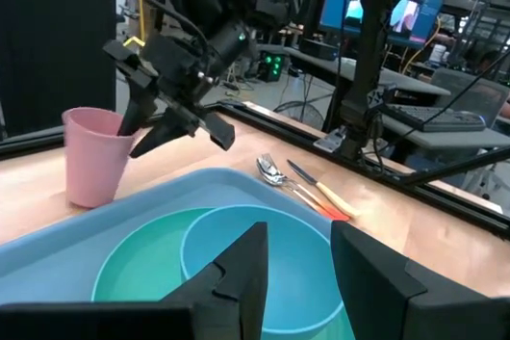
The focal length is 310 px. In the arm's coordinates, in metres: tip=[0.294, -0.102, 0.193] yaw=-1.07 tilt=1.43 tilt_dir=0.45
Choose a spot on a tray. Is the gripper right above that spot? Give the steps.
Tray: pixel (39, 269)
Spot straight below the gripper: below the image
Error right in the image ~ -0.175 m
Error up in the image ~ 0.134 m
Image right, in the arm's axes = (cos(yaw), sin(yaw)) = (cos(-1.07), sin(-1.07)) = (0.480, -0.877)
Image up, in the arm's axes = (-sin(yaw), cos(yaw)) = (0.877, 0.480)
Move = error right * image right + error up * image up = -0.175 * (0.480, -0.877) + 0.134 * (0.877, 0.480) = (0.034, 0.218) m
Goal = tip + move = (0.294, -0.102) + (0.034, 0.218) = (0.328, 0.116) m
Distance to move = sqrt(0.034**2 + 0.218**2) = 0.221 m
Lined up (within 0.02 m)? 0.221 >= 0.02, so no
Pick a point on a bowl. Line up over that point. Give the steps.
Bowl: pixel (302, 299)
Spot straight below the gripper: below the image
Error right in the image ~ 0.076 m
Error up in the image ~ 0.120 m
Image right, in the arm's axes = (cos(yaw), sin(yaw)) = (cos(-1.07), sin(-1.07)) = (0.480, -0.877)
Image up, in the arm's axes = (-sin(yaw), cos(yaw)) = (0.877, 0.480)
Move = error right * image right + error up * image up = 0.076 * (0.480, -0.877) + 0.120 * (0.877, 0.480) = (0.142, -0.009) m
Goal = tip + move = (0.294, -0.102) + (0.142, -0.009) = (0.436, -0.111) m
Distance to move = sqrt(0.142**2 + (-0.009)**2) = 0.142 m
Lined up already (within 0.02 m)? 0.142 >= 0.02, so no
